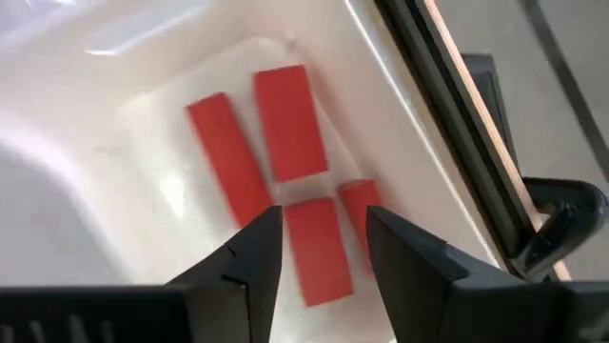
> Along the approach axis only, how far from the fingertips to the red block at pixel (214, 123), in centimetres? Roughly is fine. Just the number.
8
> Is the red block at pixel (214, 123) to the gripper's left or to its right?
left
